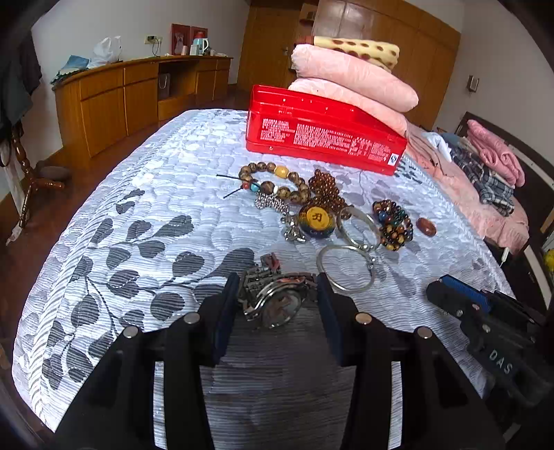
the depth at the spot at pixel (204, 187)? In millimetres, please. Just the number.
196
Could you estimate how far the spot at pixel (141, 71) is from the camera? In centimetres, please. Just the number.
100.9
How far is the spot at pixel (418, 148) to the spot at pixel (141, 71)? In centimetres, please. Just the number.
187.7
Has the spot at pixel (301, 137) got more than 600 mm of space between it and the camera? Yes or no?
no
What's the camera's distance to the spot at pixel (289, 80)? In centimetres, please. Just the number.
316.3
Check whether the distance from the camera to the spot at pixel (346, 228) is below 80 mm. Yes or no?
no
